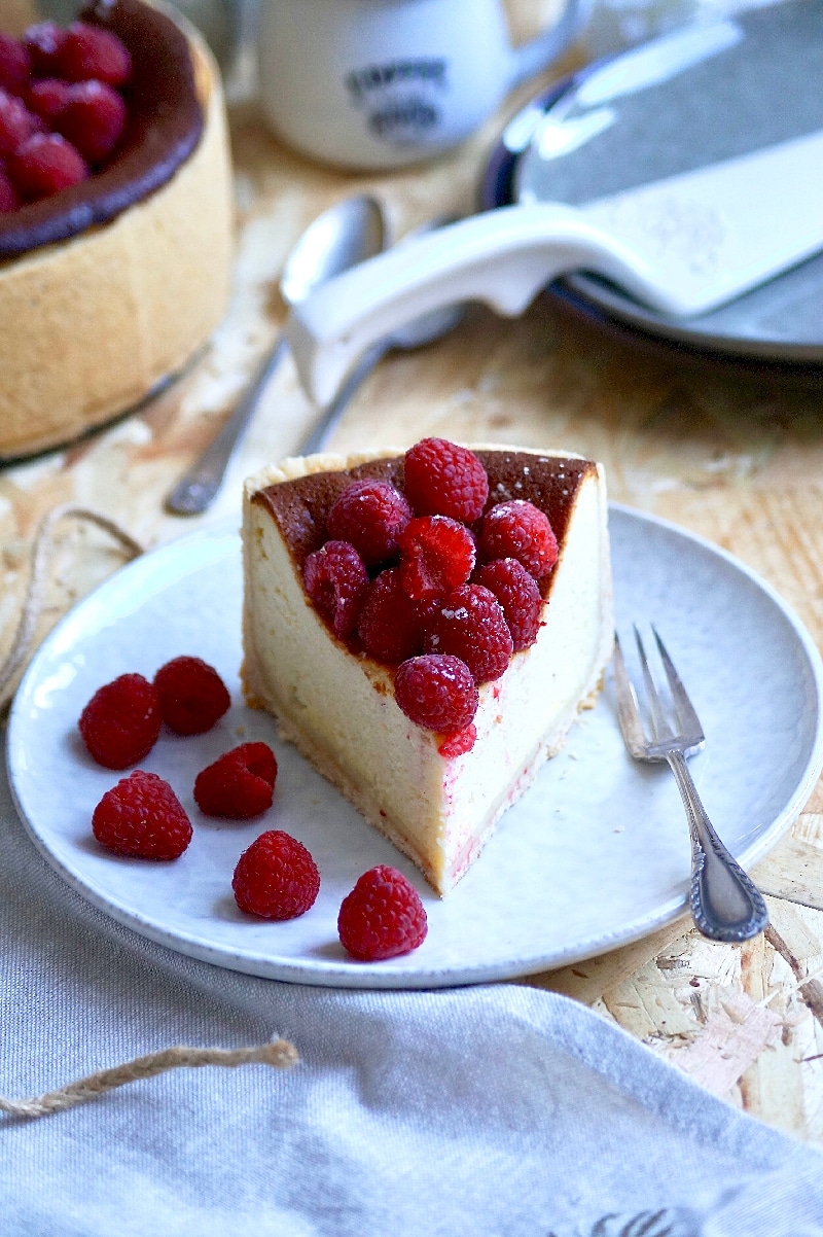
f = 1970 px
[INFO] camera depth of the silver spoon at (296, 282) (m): 0.664
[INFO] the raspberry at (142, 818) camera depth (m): 0.444
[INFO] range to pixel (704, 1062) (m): 0.412
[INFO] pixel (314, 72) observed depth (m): 0.694
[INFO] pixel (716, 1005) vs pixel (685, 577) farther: pixel (685, 577)
